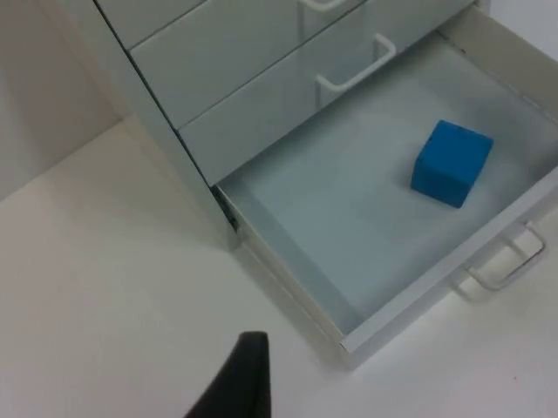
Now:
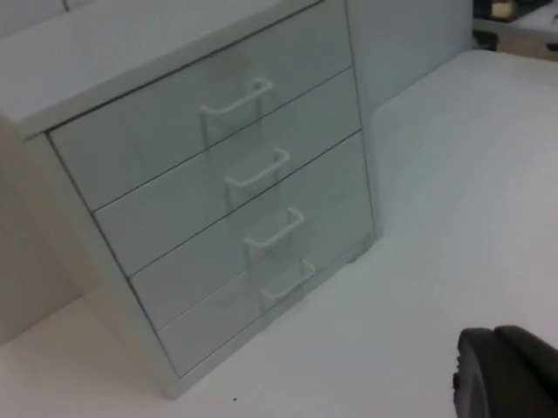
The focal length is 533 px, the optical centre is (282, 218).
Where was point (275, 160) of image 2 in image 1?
out of view
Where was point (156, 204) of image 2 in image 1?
[209, 35]
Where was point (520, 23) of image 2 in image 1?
out of view
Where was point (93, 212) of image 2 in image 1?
[129, 49]
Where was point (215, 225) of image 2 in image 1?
[283, 60]
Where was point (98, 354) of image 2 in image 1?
[146, 192]
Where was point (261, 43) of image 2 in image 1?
out of view
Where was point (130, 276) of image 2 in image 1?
[178, 128]
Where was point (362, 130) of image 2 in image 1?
out of view
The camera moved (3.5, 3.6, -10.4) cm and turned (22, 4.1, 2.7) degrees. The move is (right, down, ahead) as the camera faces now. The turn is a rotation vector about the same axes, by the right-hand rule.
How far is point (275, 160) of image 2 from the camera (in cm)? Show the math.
In image 1: out of view, so can't triangulate
Estimated depth: about 54.8 cm
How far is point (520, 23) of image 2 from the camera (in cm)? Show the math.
In image 1: out of view, so can't triangulate
Estimated depth: about 105.1 cm
